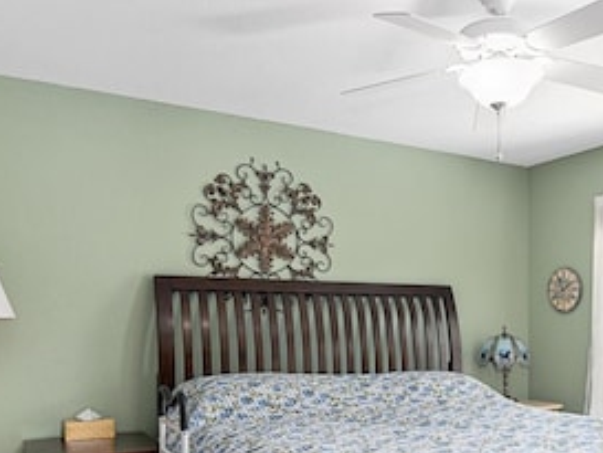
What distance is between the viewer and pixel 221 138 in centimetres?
451

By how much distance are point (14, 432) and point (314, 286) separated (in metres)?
1.81

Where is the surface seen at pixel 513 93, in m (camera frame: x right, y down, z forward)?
(0.82, -0.50, 2.78)

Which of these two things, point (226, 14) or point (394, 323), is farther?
point (394, 323)

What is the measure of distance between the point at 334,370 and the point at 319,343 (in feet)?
0.63

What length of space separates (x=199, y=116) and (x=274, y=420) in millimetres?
1891

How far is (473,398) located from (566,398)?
140 centimetres

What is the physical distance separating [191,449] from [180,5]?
6.14 feet

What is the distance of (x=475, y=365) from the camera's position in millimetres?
5155

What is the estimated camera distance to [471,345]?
5.18 metres

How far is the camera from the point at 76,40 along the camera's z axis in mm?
3553

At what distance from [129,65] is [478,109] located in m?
1.89

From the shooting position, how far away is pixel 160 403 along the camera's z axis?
12.8ft

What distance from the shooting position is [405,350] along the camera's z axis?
4681 mm

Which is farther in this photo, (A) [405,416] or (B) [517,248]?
(B) [517,248]

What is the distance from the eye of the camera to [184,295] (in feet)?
13.8

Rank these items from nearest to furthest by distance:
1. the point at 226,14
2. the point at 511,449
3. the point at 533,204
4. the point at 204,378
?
the point at 511,449
the point at 226,14
the point at 204,378
the point at 533,204

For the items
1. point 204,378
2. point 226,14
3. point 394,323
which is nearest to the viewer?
point 226,14

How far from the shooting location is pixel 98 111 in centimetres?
425

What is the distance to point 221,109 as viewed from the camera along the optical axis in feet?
14.6

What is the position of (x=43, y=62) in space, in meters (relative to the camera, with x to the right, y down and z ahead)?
(-1.21, -0.76, 3.86)

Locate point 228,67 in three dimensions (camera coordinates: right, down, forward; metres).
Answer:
(-0.33, -0.76, 3.78)

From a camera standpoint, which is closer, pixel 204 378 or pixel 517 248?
pixel 204 378
